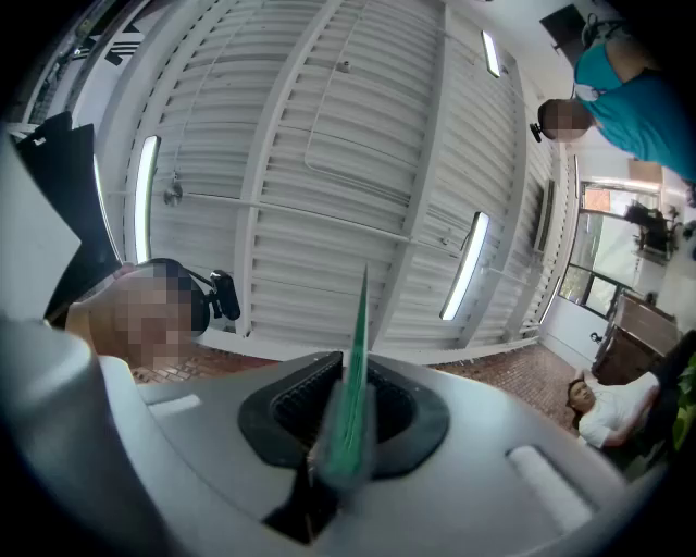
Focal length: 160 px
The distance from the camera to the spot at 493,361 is 1.90 m.
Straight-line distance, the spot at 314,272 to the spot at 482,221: 1.71 m.
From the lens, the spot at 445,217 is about 1.66 m away.
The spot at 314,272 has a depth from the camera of 1.65 m.
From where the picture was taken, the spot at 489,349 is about 2.19 m away.
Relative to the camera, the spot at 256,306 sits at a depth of 1.66 m.
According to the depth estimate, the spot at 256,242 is 1.47 m from the camera.
